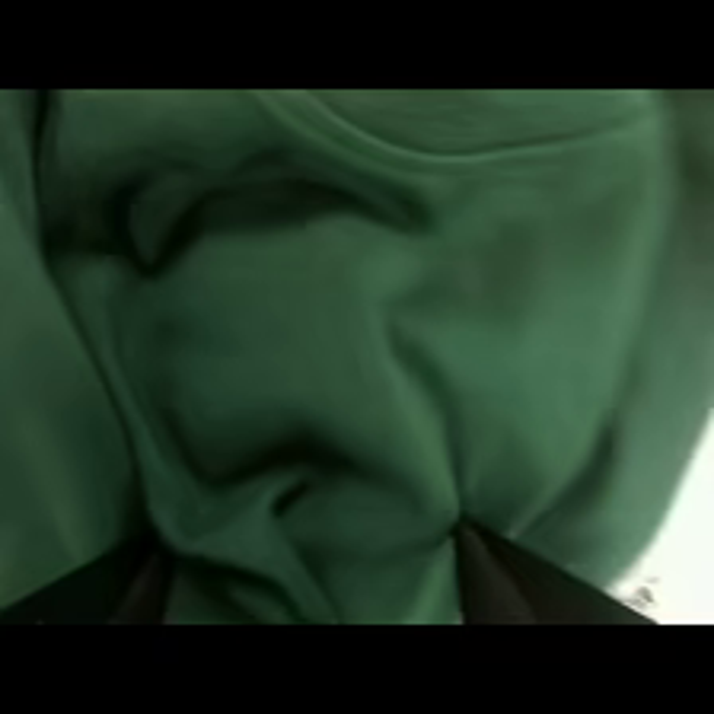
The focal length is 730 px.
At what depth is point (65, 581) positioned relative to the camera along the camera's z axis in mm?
149

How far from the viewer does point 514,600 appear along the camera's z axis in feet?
0.51

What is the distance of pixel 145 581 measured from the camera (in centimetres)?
16.4

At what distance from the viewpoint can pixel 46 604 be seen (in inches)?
5.42

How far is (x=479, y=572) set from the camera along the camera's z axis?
175 mm

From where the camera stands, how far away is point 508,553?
0.17m

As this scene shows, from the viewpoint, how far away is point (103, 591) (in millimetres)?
146

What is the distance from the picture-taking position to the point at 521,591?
0.15 meters
